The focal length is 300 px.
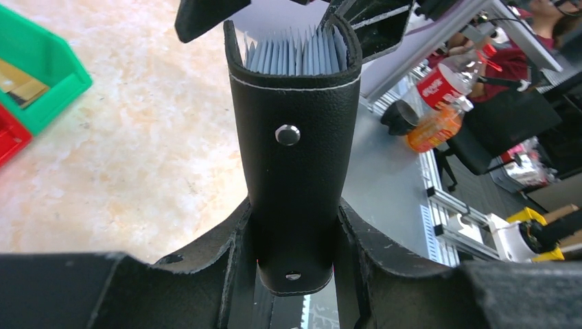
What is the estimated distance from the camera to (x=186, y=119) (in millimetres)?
535

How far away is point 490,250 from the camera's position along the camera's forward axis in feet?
2.87

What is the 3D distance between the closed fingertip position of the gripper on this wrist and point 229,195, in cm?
37.5

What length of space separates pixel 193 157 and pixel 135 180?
10.2 cm

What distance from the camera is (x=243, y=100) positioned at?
7.7 centimetres

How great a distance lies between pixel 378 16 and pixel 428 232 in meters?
0.74

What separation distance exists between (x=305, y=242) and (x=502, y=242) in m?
1.02

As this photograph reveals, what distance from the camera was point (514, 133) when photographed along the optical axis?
2.41 meters

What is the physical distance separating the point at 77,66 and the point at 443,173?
288.0 centimetres

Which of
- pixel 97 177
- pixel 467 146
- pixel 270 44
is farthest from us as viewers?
pixel 467 146

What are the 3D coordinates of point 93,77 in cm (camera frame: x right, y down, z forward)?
(-32.7, -14.1, 47.4)

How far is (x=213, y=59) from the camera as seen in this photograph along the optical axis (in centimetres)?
65.5

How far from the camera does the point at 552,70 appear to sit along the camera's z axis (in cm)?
87.4

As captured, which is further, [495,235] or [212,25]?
[495,235]

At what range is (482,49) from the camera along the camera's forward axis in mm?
719

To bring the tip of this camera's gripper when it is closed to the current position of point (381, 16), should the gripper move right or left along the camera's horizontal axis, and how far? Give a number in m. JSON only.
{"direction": "right", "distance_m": 0.046}

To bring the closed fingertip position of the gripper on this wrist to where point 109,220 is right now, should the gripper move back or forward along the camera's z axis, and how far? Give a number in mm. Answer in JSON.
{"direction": "forward", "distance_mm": 237}

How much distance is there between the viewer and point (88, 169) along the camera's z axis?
0.40 meters

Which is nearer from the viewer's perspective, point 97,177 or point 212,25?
point 212,25

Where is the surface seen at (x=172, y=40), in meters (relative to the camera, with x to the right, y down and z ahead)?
(-0.256, -0.258, 0.612)

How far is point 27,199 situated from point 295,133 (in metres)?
0.42

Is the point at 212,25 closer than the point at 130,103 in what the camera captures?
Yes

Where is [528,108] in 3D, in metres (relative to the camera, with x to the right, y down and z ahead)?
(1.881, -0.453, 2.374)

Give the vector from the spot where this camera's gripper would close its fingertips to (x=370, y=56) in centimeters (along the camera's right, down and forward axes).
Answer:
(4.2, -8.1, 1.9)

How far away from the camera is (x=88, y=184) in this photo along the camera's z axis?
0.39 m

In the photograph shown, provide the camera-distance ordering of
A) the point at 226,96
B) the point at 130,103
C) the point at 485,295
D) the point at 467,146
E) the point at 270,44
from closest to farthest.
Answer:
the point at 485,295
the point at 270,44
the point at 130,103
the point at 226,96
the point at 467,146

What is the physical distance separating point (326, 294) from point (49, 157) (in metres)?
0.46
